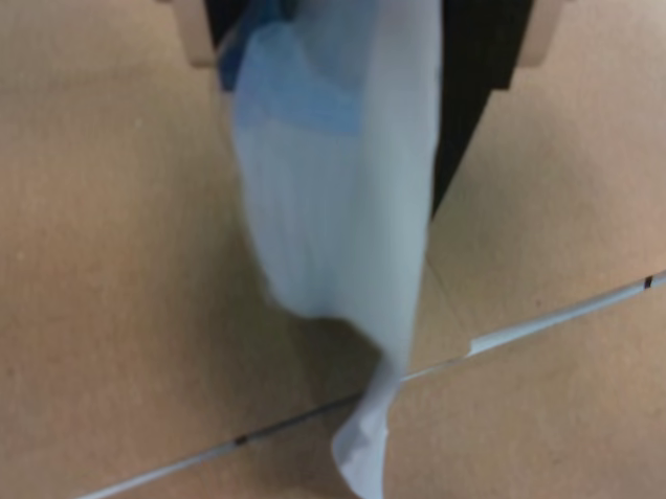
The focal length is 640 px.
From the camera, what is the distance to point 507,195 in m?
0.133

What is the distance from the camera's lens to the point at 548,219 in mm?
132

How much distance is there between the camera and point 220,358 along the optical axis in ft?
0.334

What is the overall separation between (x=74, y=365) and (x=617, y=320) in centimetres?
9.5

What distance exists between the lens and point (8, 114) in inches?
4.58

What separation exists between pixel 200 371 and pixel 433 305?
0.042m

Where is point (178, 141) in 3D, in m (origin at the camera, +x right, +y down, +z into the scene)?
(-0.029, -0.020, 0.121)

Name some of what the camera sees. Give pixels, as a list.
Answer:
- packet (334, 206)

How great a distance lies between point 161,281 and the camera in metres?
0.106

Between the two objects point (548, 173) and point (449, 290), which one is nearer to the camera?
point (449, 290)

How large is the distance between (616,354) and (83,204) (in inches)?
3.84

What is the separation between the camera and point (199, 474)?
9.3 cm

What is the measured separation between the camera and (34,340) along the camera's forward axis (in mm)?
97

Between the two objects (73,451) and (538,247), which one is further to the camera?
(538,247)

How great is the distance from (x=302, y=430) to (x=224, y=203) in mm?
43

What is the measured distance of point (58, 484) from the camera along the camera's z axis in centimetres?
8.8

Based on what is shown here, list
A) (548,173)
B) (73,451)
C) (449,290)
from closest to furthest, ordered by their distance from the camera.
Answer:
(73,451) → (449,290) → (548,173)

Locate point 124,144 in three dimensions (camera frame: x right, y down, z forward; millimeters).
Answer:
(-38, -19, 118)
